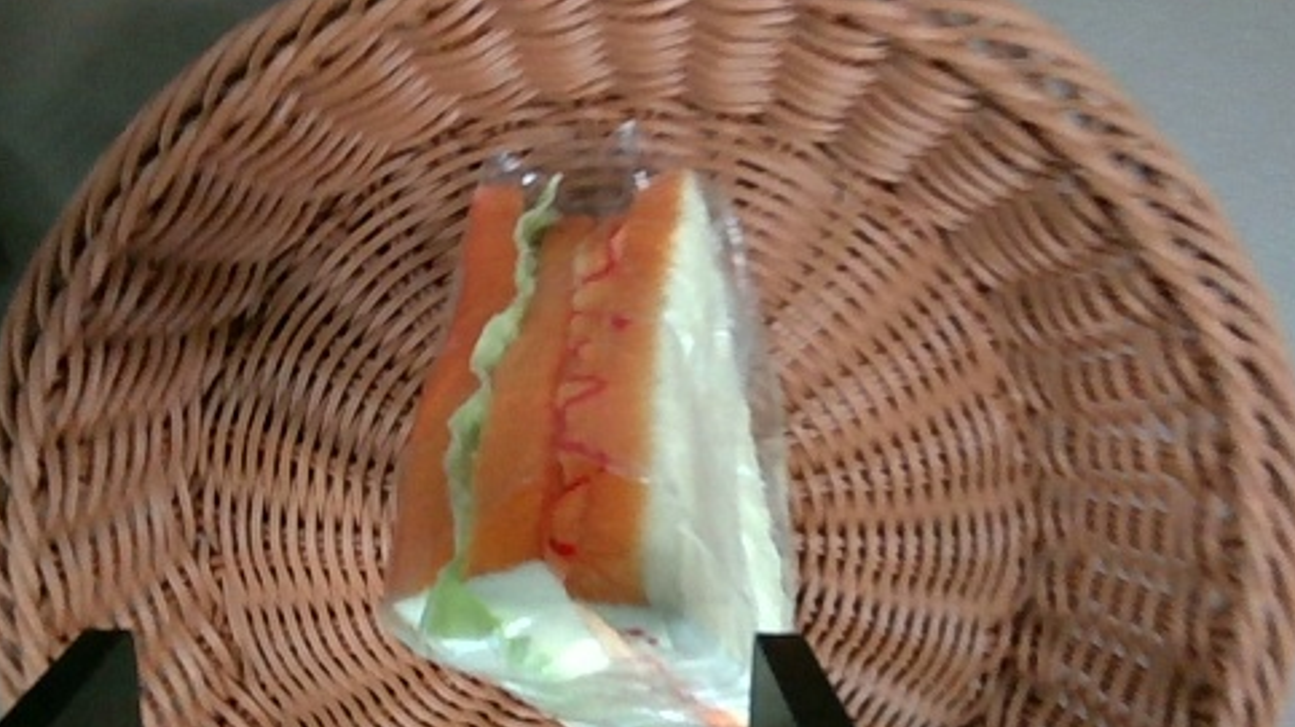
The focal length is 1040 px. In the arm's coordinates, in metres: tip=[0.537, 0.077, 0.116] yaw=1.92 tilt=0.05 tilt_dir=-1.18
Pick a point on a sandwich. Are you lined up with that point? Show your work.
Sandwich: pixel (591, 438)
Spot straight below the gripper: (452, 650)
Gap right in the image ≈ 0.022 m
Gap up in the image ≈ 0.034 m
Image right, in the arm's axes = (cos(yaw), sin(yaw)) = (cos(1.92), sin(1.92)) = (-0.342, 0.940)
Image up, in the arm's axes = (-sin(yaw), cos(yaw)) = (-0.940, -0.342)
Move = gap right × image right + gap up × image up = 0.022 × (-0.342, 0.940) + 0.034 × (-0.940, -0.342) = (-0.039, 0.009) m
New position = tip + move = (0.537, 0.077) + (-0.039, 0.009) = (0.498, 0.086) m
Length of the move = √((-0.039)² + 0.009²) = 0.040 m
Lined up (within 0.02 m)? 0.040 ≥ 0.02, so no
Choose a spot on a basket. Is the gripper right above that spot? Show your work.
Basket: pixel (953, 197)
Spot straight below the gripper: (452, 650)
Gap right in the image ≈ 0.107 m
Gap up in the image ≈ 0.065 m
Image right, in the arm's axes = (cos(yaw), sin(yaw)) = (cos(1.92), sin(1.92)) = (-0.342, 0.940)
Image up, in the arm's axes = (-sin(yaw), cos(yaw)) = (-0.940, -0.342)
Move = gap right × image right + gap up × image up = 0.107 × (-0.342, 0.940) + 0.065 × (-0.940, -0.342) = (-0.098, 0.078) m
New position = tip + move = (0.537, 0.077) + (-0.098, 0.078) = (0.439, 0.155) m
Length of the move = √((-0.098)² + 0.078²) = 0.125 m
Lined up (within 0.02 m)? 0.125 ≥ 0.02, so no
